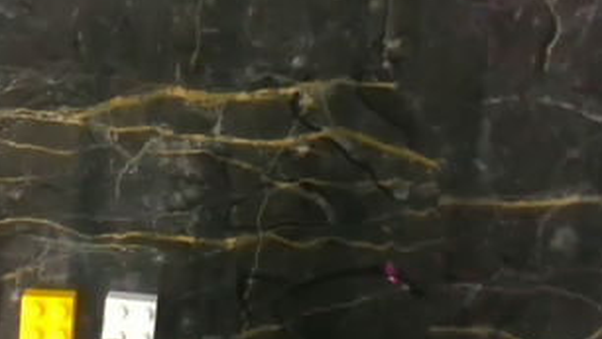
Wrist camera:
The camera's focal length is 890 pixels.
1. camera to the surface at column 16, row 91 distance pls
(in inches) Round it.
11 inches
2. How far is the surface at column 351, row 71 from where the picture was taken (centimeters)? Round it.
29 centimeters
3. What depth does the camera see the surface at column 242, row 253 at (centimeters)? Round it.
29 centimeters
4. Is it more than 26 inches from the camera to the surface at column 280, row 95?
no
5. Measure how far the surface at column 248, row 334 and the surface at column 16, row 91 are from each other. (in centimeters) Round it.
11 centimeters
